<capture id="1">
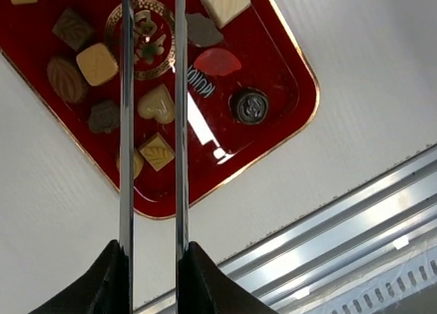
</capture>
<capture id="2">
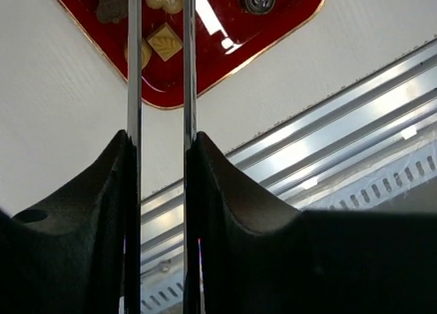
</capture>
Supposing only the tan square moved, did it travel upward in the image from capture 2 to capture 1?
no

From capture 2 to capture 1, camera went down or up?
up

